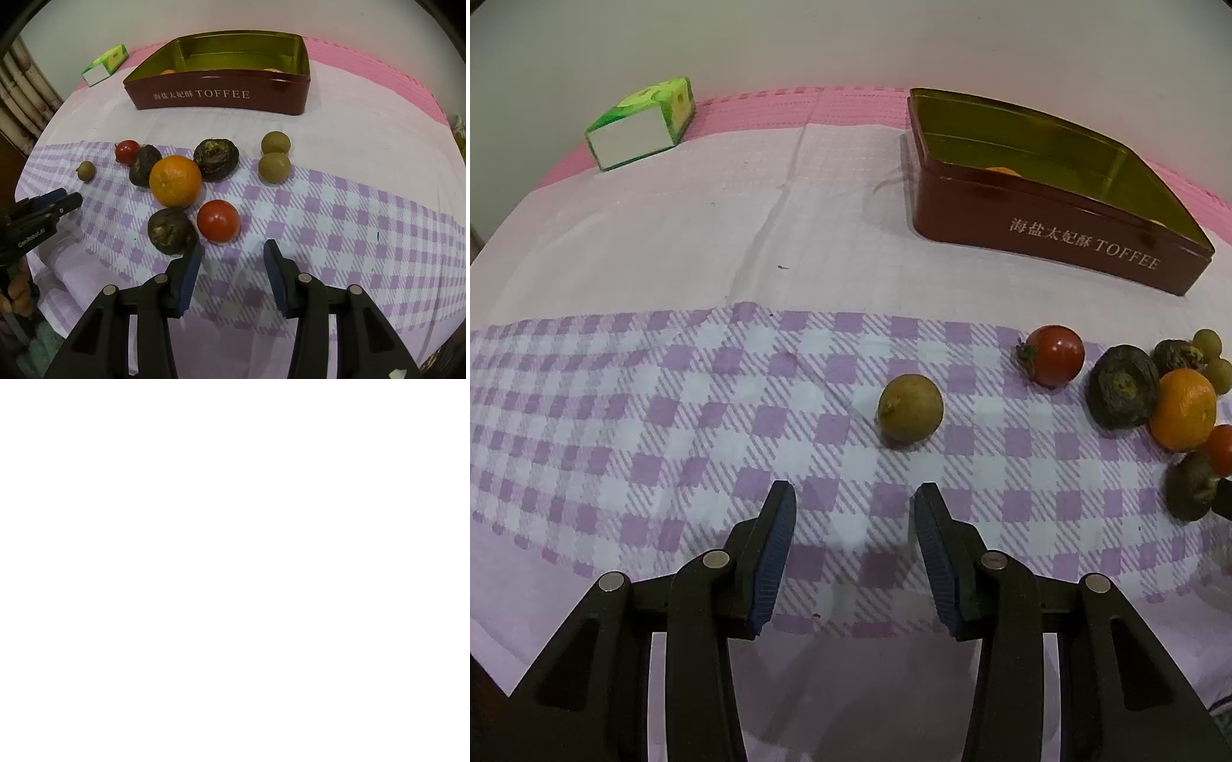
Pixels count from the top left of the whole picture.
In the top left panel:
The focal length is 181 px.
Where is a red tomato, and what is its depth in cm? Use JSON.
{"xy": [218, 220], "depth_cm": 11.3}
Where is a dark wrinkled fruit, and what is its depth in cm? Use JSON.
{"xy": [170, 231], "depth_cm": 11.8}
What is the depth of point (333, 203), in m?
0.13
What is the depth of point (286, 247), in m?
0.12
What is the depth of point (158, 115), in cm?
20.2
